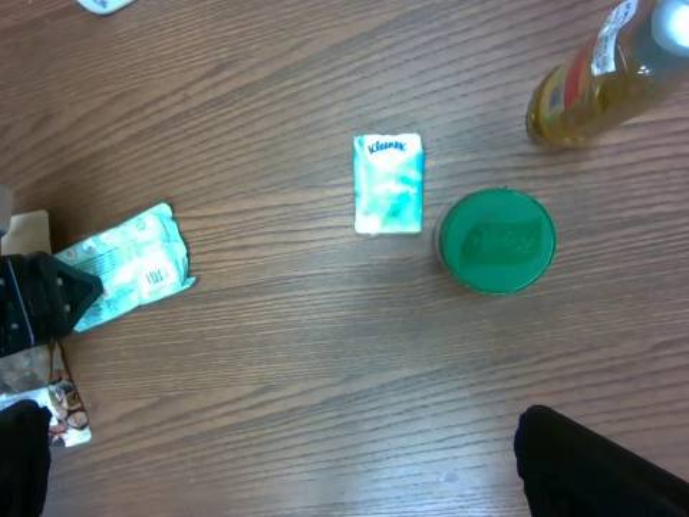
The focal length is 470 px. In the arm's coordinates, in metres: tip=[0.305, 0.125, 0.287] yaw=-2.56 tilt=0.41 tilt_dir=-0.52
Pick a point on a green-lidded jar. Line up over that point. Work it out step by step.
Green-lidded jar: pixel (494, 237)
Going straight down, the gripper lands at: (365, 274)
Offset right in the image ≈ 0.082 m
Offset up in the image ≈ 0.034 m
Image right, in the arm's axes = (cos(yaw), sin(yaw)) = (cos(-2.56), sin(-2.56)) = (-0.836, -0.549)
Image up, in the arm's axes = (-sin(yaw), cos(yaw)) = (0.549, -0.836)
Move = offset right * image right + offset up * image up = 0.082 * (-0.836, -0.549) + 0.034 * (0.549, -0.836) = (-0.050, -0.073) m
Goal = tip + move = (0.305, 0.125) + (-0.050, -0.073) = (0.255, 0.052) m
Distance to move = sqrt((-0.050)^2 + (-0.073)^2) = 0.088 m
Already lined up (within 0.02 m)? 0.088 >= 0.02, so no
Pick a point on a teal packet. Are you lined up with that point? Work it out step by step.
Teal packet: pixel (134, 253)
Going straight down, the gripper lands at: (365, 274)
Offset right in the image ≈ -0.203 m
Offset up in the image ≈ 0.015 m
Image right, in the arm's axes = (cos(yaw), sin(yaw)) = (cos(-2.56), sin(-2.56)) = (-0.836, -0.549)
Image up, in the arm's axes = (-sin(yaw), cos(yaw)) = (0.549, -0.836)
Move = offset right * image right + offset up * image up = -0.203 * (-0.836, -0.549) + 0.015 * (0.549, -0.836) = (0.178, 0.099) m
Goal = tip + move = (0.305, 0.125) + (0.178, 0.099) = (0.483, 0.224) m
Distance to move = sqrt(0.178^2 + 0.099^2) = 0.204 m
Lined up (within 0.02 m)? 0.204 >= 0.02, so no
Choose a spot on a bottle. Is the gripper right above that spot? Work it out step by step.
Bottle: pixel (632, 65)
Going straight down, the gripper lands at: (365, 274)
Offset right in the image ≈ 0.129 m
Offset up in the image ≈ 0.115 m
Image right, in the arm's axes = (cos(yaw), sin(yaw)) = (cos(-2.56), sin(-2.56)) = (-0.836, -0.549)
Image up, in the arm's axes = (-sin(yaw), cos(yaw)) = (0.549, -0.836)
Move = offset right * image right + offset up * image up = 0.129 * (-0.836, -0.549) + 0.115 * (0.549, -0.836) = (-0.045, -0.167) m
Goal = tip + move = (0.305, 0.125) + (-0.045, -0.167) = (0.260, -0.042) m
Distance to move = sqrt((-0.045)^2 + (-0.167)^2) = 0.173 m
Lined up (within 0.02 m)? 0.173 >= 0.02, so no
